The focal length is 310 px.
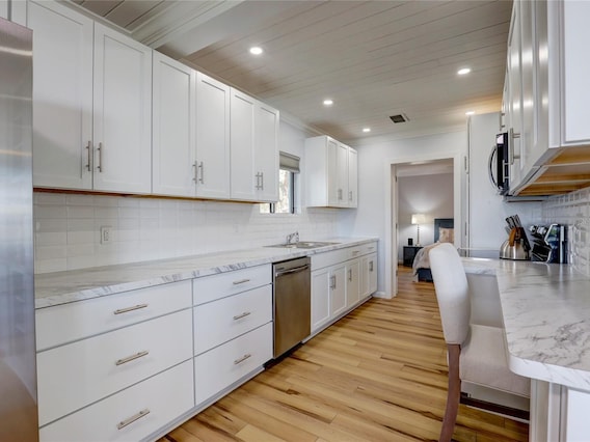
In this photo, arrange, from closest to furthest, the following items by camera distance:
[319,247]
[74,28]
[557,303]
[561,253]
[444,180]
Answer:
1. [557,303]
2. [74,28]
3. [561,253]
4. [319,247]
5. [444,180]

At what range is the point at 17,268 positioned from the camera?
3.06 ft

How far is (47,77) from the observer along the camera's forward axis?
4.83ft

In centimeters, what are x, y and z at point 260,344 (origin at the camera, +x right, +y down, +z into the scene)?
(-27, 96, 240)

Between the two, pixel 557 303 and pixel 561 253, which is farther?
pixel 561 253

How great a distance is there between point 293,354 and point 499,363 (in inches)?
69.7

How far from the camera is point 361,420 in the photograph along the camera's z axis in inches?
75.5

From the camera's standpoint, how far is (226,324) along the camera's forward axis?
2096 millimetres

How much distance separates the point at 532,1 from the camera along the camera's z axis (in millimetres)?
973

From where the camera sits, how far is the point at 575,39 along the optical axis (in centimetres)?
70

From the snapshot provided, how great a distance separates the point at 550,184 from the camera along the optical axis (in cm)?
154

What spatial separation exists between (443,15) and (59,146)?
2.39 meters

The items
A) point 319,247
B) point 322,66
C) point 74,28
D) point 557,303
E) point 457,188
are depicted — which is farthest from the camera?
point 457,188

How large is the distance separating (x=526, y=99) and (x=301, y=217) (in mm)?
3172

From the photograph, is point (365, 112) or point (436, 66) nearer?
point (436, 66)

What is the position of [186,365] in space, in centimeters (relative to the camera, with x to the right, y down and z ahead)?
(-64, 85, 180)

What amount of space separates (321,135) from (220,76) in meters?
2.13

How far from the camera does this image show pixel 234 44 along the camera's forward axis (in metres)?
2.28

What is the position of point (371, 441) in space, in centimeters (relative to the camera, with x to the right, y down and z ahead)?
(42, 122, 174)

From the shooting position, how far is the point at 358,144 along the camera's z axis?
513 cm

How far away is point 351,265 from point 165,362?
8.94 ft

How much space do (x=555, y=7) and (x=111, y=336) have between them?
1.93m

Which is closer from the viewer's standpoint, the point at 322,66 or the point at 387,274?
the point at 322,66
